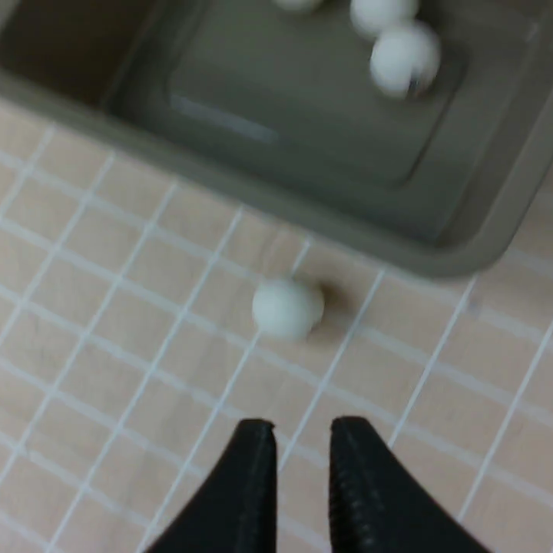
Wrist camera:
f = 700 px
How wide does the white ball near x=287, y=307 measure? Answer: 38 millimetres
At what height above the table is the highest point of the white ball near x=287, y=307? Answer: 37 millimetres
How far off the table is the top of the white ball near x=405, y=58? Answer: 31 millimetres
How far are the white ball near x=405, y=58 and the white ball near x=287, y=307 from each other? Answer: 160 millimetres
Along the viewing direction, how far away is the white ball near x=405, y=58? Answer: 400 millimetres
